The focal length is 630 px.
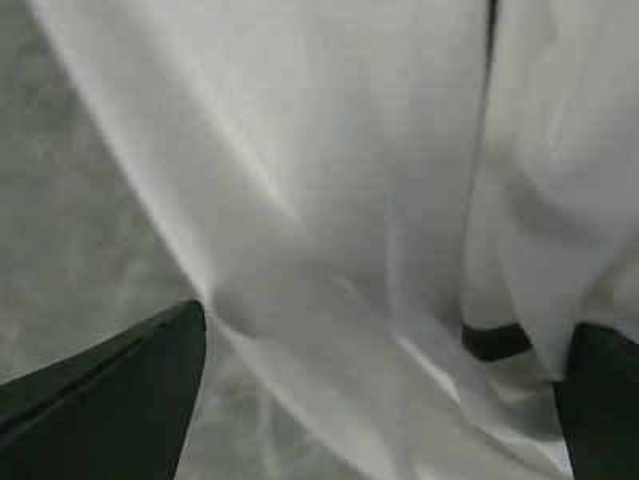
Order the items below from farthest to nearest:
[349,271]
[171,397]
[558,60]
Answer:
[349,271] → [171,397] → [558,60]

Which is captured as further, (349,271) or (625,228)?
(349,271)

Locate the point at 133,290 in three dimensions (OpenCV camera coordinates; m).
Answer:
(-0.061, 0.017, 0.218)

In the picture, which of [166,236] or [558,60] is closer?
[558,60]

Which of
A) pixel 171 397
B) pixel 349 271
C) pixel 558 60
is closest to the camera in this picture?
pixel 558 60

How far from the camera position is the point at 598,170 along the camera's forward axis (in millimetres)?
110

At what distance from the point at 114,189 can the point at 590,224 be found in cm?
13.8

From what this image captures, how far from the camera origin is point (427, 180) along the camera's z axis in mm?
132

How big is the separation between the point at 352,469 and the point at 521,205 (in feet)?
0.447

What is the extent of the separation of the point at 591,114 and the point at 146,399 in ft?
0.314

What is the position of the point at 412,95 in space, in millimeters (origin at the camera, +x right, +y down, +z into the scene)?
(19, -29, 125)

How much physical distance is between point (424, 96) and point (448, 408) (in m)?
0.082

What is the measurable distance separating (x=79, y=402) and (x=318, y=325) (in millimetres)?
73

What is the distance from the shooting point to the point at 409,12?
11.8cm

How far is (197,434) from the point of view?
0.825ft

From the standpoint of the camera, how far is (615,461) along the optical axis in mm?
98

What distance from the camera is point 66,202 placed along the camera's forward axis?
0.207 meters

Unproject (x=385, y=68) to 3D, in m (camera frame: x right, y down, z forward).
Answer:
(0.013, -0.034, 0.125)

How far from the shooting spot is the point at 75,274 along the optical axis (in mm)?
227

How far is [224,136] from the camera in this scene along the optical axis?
0.498ft

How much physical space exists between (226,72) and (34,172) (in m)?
0.093

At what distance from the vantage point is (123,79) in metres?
0.156

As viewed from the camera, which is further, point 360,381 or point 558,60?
point 360,381
